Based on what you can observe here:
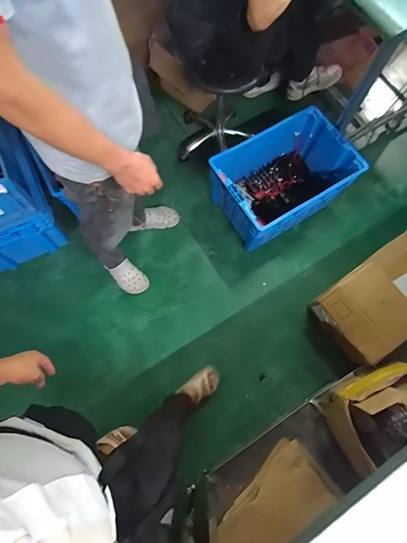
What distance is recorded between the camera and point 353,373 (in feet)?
4.276

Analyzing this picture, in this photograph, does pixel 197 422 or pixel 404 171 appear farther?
pixel 404 171

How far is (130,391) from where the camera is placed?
52.54 inches

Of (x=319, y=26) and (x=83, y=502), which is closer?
(x=83, y=502)

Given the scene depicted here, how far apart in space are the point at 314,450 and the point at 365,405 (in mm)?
344

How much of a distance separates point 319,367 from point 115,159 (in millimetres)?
1226

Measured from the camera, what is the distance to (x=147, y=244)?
160.8 cm

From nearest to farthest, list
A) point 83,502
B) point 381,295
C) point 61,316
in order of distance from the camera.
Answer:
point 83,502, point 381,295, point 61,316

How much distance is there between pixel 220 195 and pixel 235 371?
33.00 inches

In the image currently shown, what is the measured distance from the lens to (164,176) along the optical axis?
1.678 meters

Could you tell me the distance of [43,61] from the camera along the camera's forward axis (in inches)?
16.61

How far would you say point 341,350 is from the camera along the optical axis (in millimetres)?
1349

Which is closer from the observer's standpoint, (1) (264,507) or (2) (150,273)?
(1) (264,507)

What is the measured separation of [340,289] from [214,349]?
2.032 ft

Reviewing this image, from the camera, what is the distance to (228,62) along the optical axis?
118.6 centimetres

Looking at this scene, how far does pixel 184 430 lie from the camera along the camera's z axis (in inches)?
51.59

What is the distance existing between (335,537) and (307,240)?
1.249 meters

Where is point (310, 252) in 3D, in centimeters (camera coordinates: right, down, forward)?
(54.0, -9.4, 153.7)

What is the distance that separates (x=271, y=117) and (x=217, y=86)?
61.6cm

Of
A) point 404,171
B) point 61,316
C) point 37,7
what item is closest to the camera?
point 37,7

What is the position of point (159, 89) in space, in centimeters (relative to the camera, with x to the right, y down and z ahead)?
(-26.1, -109.0, 182.8)

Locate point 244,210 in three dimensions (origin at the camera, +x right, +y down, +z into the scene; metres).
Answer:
(0.170, -0.251, 1.253)

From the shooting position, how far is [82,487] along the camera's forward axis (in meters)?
0.384
